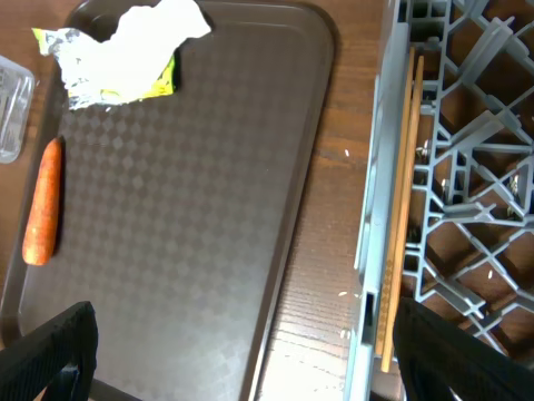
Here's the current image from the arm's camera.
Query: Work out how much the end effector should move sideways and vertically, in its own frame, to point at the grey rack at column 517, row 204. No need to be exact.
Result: 20 cm right, 4 cm down
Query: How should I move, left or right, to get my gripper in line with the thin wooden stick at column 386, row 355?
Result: Right
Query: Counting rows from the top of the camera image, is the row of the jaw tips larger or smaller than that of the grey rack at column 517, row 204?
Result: Larger
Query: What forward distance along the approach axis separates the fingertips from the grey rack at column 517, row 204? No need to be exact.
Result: 16 cm
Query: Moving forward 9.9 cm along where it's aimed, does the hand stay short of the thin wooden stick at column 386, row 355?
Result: Yep
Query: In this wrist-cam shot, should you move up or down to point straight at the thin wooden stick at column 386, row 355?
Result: Down
